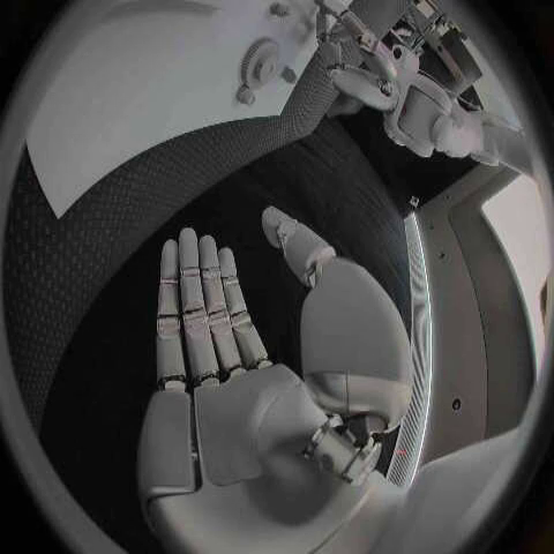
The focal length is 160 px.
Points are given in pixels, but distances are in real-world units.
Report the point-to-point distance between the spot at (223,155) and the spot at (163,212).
13 cm
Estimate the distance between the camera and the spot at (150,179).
14 cm
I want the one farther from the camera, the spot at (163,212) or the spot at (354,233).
the spot at (354,233)
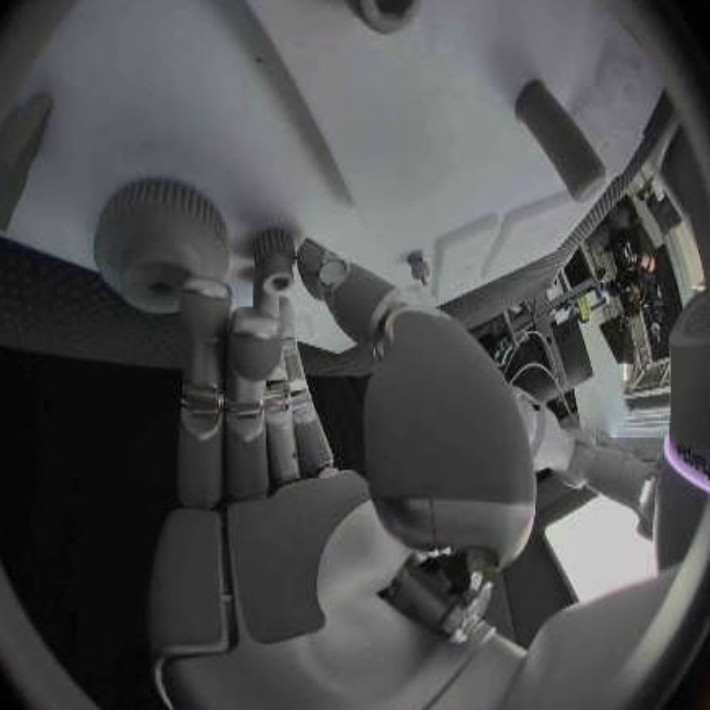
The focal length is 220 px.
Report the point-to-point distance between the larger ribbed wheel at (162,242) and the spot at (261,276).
5 cm
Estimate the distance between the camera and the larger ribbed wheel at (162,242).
5 cm
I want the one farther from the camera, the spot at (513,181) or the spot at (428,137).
the spot at (513,181)
